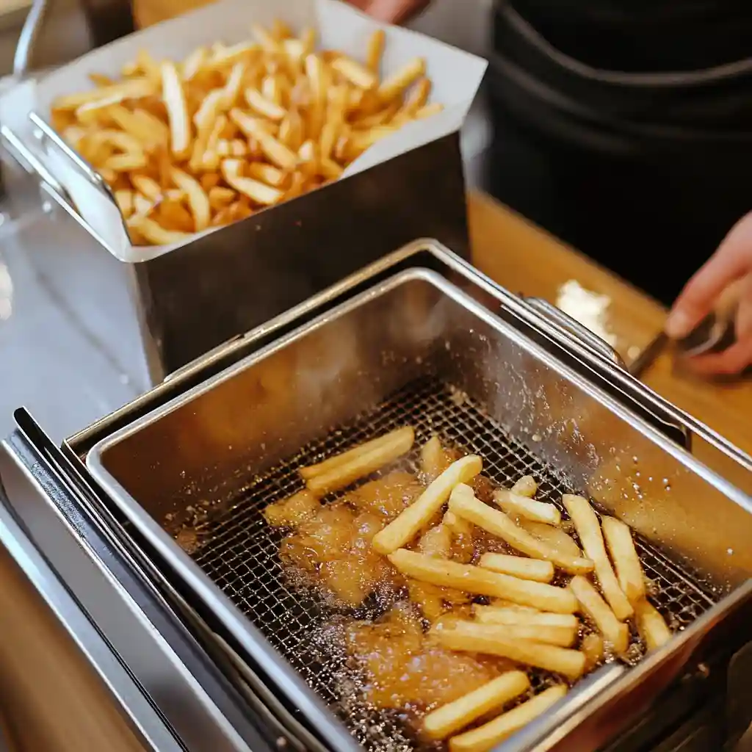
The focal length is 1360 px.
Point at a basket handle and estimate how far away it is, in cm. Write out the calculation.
Location: (575, 330)
Opposite edges: (524, 298), (626, 366)
Apparent size = sqrt((626 - 524)^2 + (366 - 298)^2) = 123 px
Real size: about 7.5 cm
Depth = focal length * real size / apparent size = 1360 * 7.5 / 123 = 82.9 cm
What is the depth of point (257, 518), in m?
0.823
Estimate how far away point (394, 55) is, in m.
1.027
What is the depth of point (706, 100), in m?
1.059
